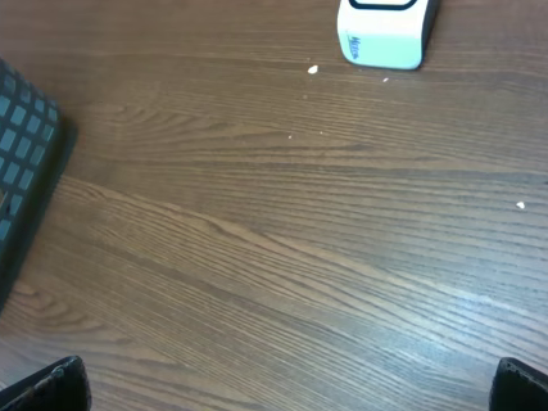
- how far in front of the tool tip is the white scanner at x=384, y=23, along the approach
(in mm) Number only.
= 381
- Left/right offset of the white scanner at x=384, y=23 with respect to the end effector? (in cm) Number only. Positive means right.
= 9.2
